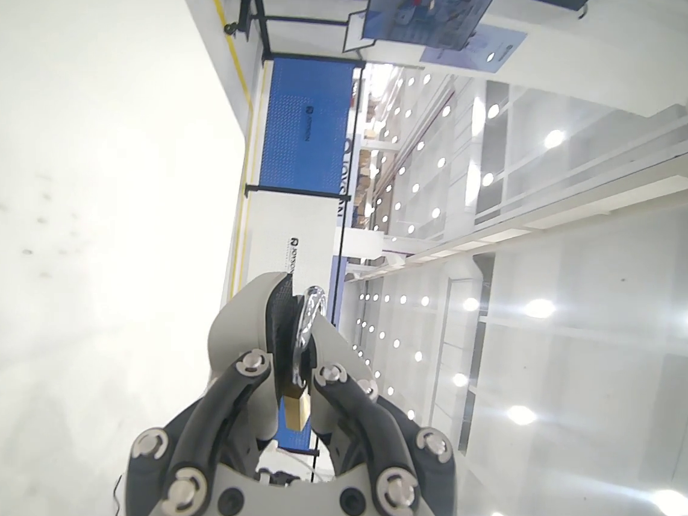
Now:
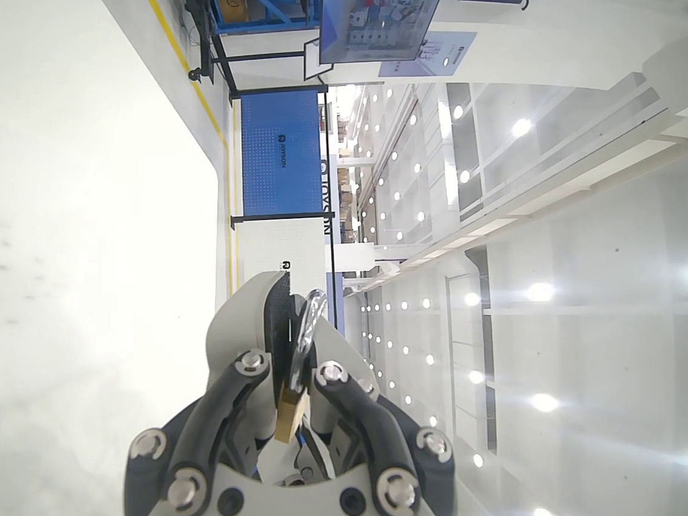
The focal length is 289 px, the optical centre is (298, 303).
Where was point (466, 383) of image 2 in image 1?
[449, 384]
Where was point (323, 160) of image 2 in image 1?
[347, 139]
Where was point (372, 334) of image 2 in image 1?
[366, 322]
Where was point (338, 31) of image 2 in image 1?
[387, 6]
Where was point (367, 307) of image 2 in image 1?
[366, 296]
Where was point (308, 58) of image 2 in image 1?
[351, 30]
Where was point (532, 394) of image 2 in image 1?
[511, 405]
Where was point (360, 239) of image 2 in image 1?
[371, 226]
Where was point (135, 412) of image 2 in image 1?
[143, 372]
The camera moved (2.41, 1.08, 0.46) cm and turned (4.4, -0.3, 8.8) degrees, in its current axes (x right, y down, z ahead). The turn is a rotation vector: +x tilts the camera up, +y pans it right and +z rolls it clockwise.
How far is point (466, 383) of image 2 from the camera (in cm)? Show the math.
Same point in image 1: (449, 384)
Lens distortion: small
Corrected for the turn = (449, 384) rotated by (-4.4, 0.3, -8.8) degrees = (467, 384)
Disparity in x = 467 - 466 = 1 px, too small to triangulate
Depth by eye: about 752.7 cm
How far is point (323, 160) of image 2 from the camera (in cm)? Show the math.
Same point in image 1: (347, 139)
Lens distortion: small
Corrected for the turn = (347, 139) rotated by (-4.4, 0.3, -8.8) degrees = (324, 162)
Disparity in y = 162 - 160 = 2 px, too small to triangulate
Depth by eye: about 319.7 cm
